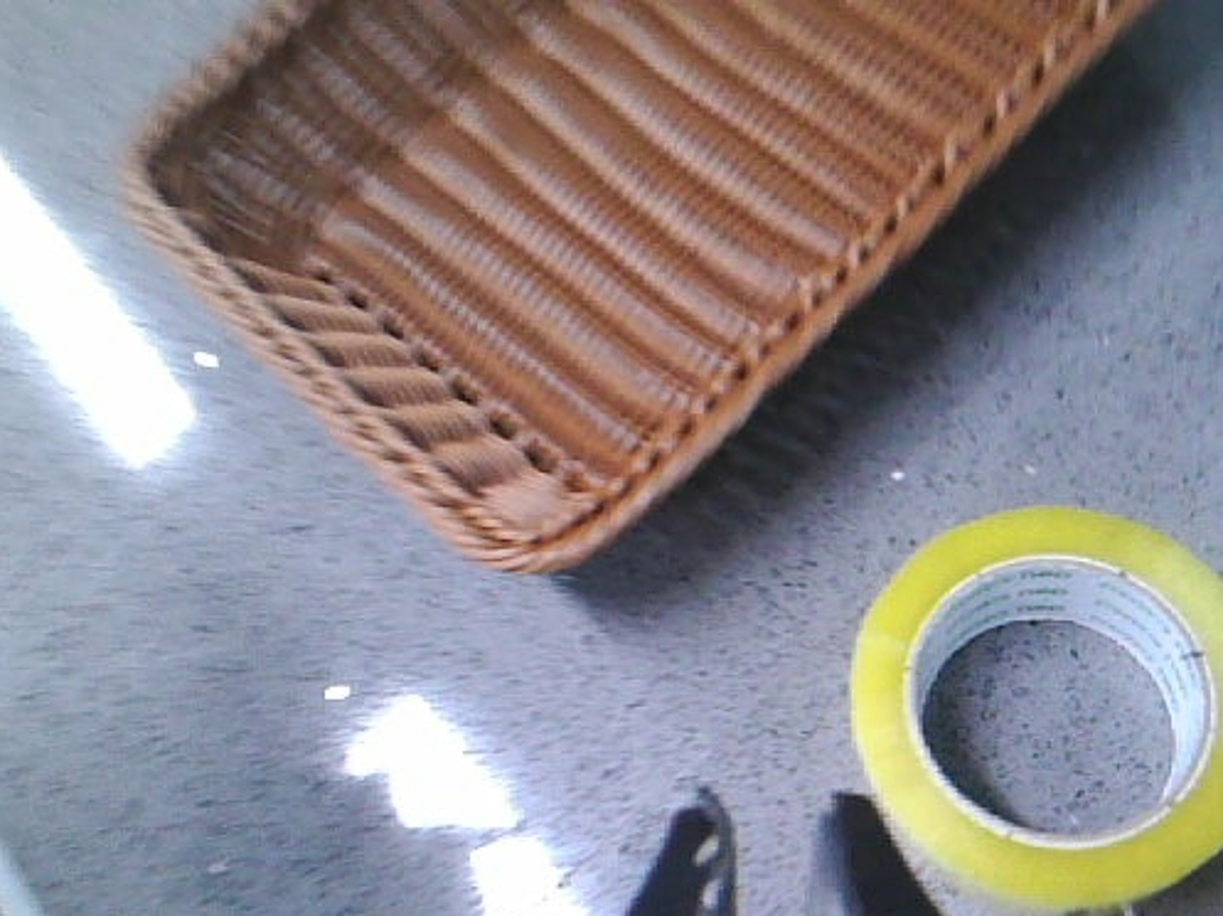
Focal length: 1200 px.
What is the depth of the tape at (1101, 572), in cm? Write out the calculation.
Physical size ≈ 11.2 cm
Opposite edges: (1063, 508), (1063, 909)
Size in the image = 909 − 508 = 401 px
Distance from the camera = focal length × physical size ÷ size in the image = 1200 × 11.2 ÷ 401 = 33.5 cm
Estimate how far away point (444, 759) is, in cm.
40.4
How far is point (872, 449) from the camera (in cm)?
41.7
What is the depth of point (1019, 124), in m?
0.383
